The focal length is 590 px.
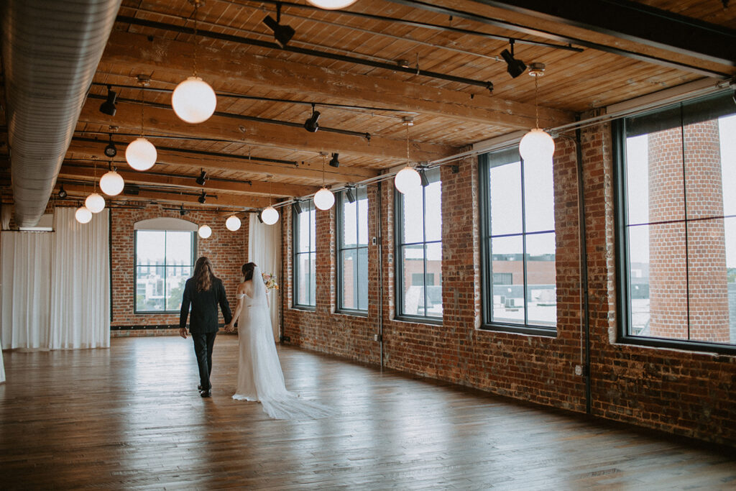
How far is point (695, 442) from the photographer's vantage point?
5.37 meters

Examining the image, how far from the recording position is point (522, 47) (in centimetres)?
492

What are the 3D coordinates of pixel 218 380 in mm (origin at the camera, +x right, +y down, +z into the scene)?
(-2185, 1980, 8711)

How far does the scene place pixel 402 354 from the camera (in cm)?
956

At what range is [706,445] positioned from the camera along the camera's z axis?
5.29 metres

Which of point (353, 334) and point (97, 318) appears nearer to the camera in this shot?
point (353, 334)

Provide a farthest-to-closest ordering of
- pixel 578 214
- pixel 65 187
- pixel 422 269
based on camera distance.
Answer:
pixel 65 187, pixel 422 269, pixel 578 214

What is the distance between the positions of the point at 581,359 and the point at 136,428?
472cm

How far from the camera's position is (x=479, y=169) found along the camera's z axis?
829cm

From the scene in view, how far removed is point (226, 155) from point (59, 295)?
6487mm

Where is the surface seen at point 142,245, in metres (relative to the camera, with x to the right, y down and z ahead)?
(-5.97, 0.00, 15.75)

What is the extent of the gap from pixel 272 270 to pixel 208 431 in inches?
341

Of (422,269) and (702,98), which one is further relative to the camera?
(422,269)

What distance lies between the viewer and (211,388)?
8.07 meters

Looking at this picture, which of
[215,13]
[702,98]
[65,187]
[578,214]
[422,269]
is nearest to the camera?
[215,13]

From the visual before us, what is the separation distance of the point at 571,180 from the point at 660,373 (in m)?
2.28

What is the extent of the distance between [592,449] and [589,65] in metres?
3.36

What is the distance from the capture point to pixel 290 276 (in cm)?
1392

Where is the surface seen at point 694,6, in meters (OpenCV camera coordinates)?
(2.33, -1.70, 4.24)

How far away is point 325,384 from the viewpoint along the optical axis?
27.1 feet

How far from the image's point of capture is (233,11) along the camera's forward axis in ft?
14.2

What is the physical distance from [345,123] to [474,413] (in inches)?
150

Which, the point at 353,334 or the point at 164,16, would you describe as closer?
the point at 164,16
